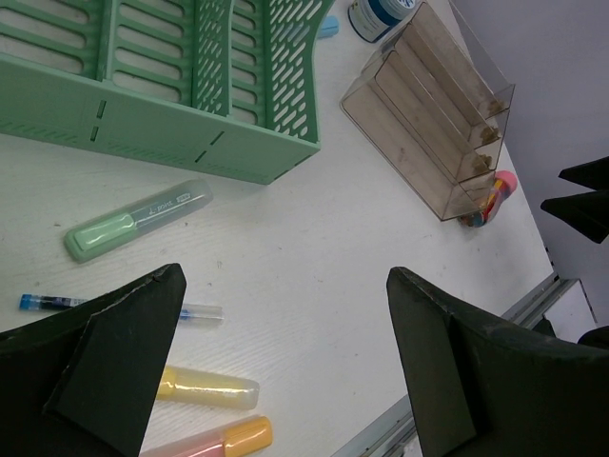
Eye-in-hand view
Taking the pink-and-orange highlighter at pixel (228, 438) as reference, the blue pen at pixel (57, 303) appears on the left side in the photo.
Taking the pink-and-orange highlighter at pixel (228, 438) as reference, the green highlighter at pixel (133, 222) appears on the left side in the photo.
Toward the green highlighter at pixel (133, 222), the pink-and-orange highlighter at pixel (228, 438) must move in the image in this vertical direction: up.
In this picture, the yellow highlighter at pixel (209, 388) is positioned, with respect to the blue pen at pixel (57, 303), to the right.
